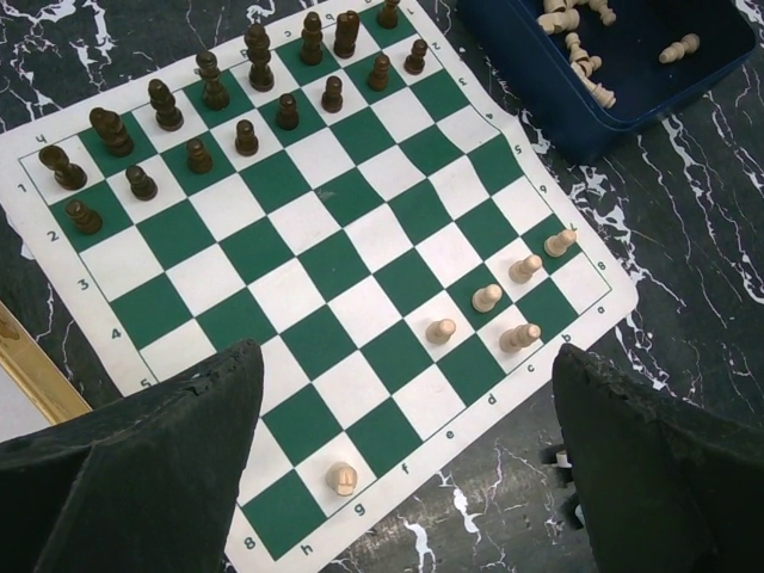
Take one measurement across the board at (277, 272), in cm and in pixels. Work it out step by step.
Actual span ≈ 33.3 cm
Opposite edges: (114, 380), (515, 118)
Span in the image = √((515 - 114)² + (380 - 118)²) = 479 px
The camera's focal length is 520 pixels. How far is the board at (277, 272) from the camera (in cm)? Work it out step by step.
Depth = focal length × actual span / span in the image = 520 × 33.3 / 479 = 36.2 cm
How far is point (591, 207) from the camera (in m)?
0.41
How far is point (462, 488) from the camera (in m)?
0.33
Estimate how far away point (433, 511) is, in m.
0.33
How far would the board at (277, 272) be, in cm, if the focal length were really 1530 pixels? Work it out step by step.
Depth = focal length × actual span / span in the image = 1530 × 33.3 / 479 = 106.4 cm
